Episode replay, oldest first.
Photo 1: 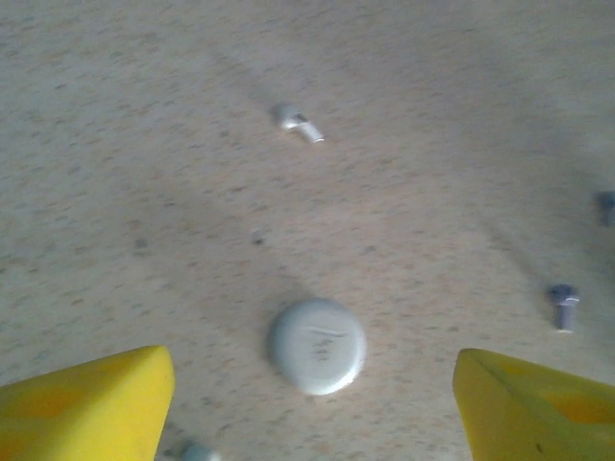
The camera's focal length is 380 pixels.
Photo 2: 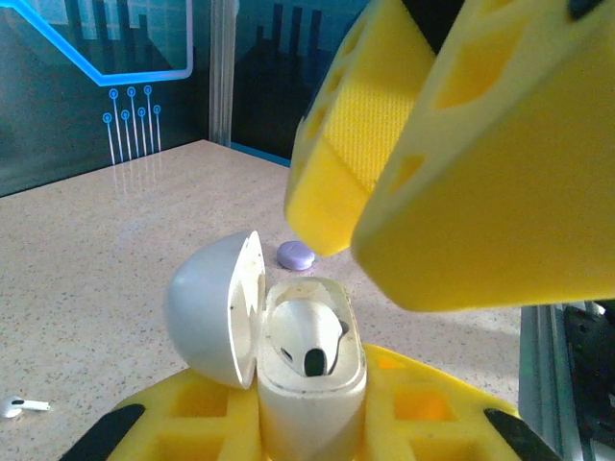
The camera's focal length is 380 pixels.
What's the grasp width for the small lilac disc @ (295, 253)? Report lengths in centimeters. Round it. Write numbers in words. five centimetres
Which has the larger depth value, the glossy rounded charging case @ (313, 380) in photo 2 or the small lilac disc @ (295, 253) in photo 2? the small lilac disc
